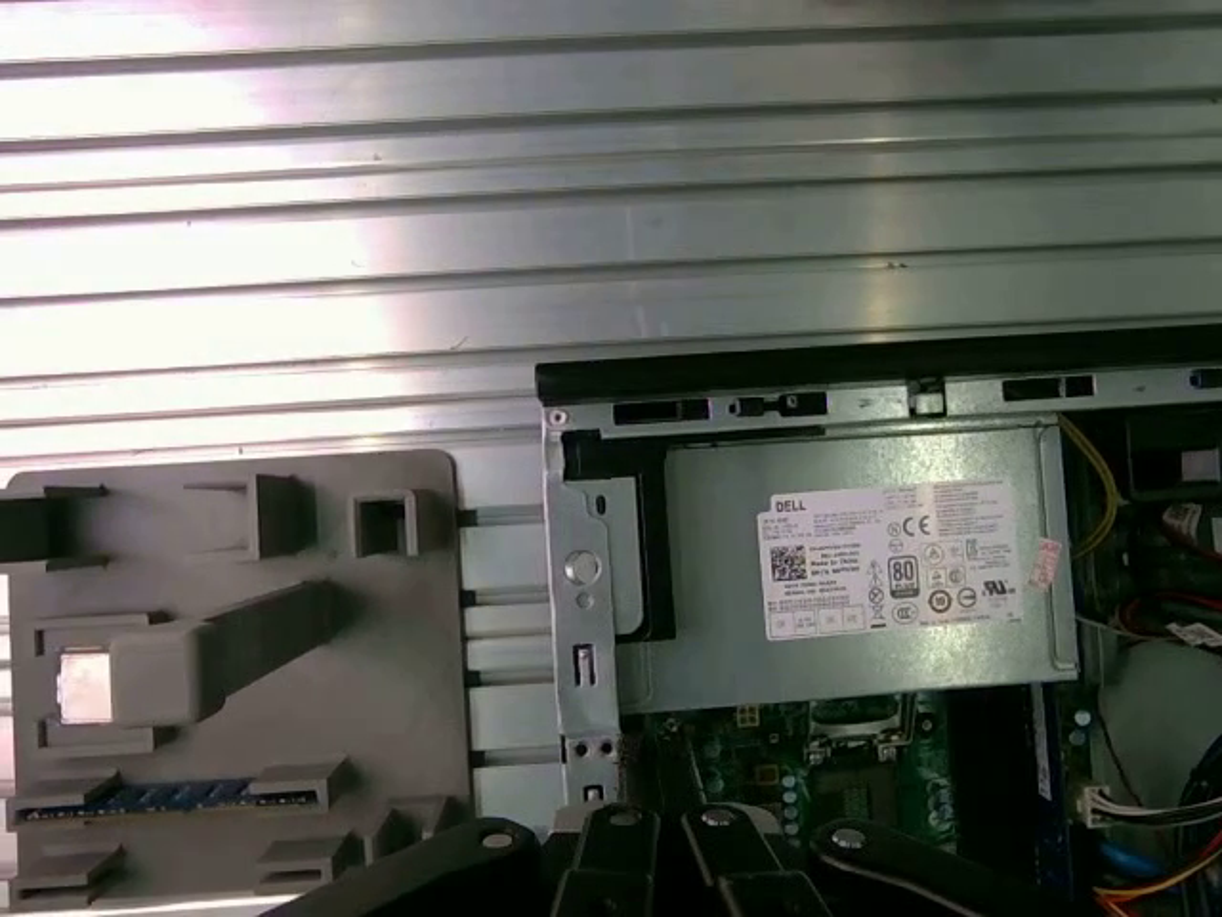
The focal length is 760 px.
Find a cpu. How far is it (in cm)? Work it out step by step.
Pixel: (81, 682)
Edge pixels: (84, 650), (84, 725)
Apparent size = 725 - 650 = 75 px
Actual size ≈ 3.5 cm
Depth = focal length * actual size / apparent size = 760 * 3.5 / 75 = 35.5 cm
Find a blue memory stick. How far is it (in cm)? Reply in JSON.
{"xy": [180, 791], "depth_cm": 35.4}
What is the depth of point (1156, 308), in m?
0.39
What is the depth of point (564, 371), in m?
0.21
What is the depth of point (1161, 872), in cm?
32.5
